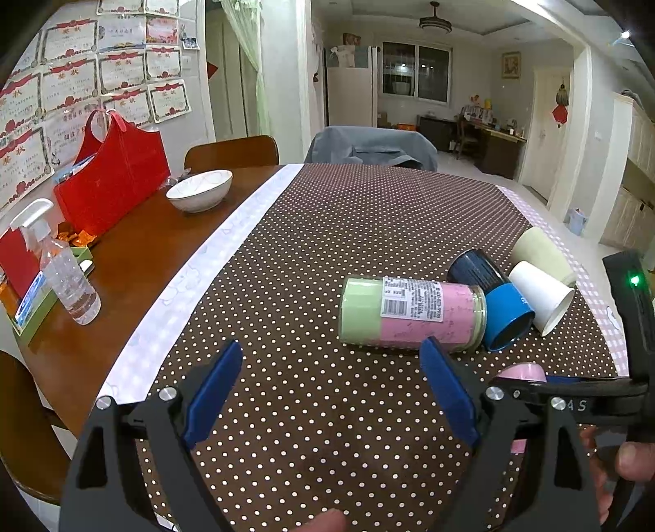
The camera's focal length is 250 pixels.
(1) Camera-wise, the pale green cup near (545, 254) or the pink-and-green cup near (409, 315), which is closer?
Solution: The pink-and-green cup sits closer.
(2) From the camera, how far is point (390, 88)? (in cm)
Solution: That's 369.2 cm.
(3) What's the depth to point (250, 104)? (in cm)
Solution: 181.1 cm from the camera.
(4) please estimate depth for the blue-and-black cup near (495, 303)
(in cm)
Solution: 21.1 cm, roughly.
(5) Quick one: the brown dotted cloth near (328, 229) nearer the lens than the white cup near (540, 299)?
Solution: No
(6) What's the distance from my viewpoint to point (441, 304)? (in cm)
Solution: 20.1 cm, roughly.
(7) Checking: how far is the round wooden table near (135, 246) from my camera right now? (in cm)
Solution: 42.3 cm from the camera.
